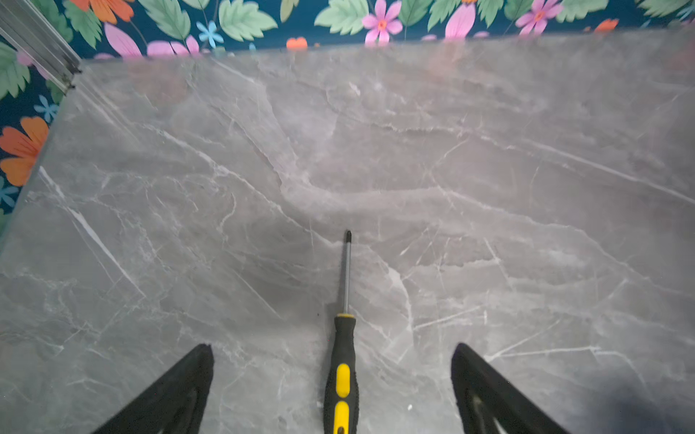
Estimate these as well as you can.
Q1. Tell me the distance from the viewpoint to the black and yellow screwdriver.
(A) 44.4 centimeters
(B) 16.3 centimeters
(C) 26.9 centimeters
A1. B

